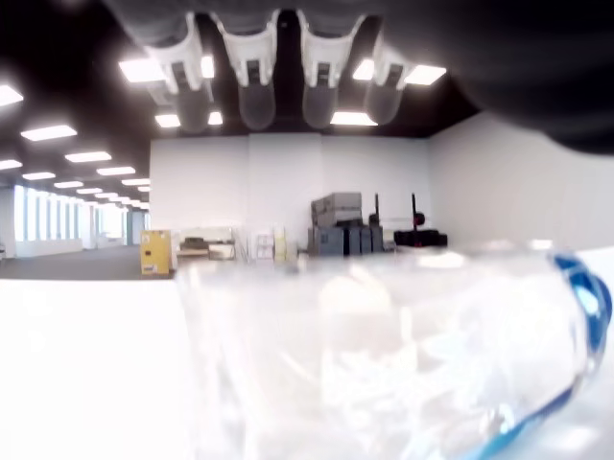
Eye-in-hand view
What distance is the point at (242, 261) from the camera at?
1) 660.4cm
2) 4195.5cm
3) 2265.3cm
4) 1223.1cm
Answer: 1)
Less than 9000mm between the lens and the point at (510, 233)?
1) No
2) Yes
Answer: 2)
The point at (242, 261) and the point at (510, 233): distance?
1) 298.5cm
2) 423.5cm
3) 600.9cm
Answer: 2)
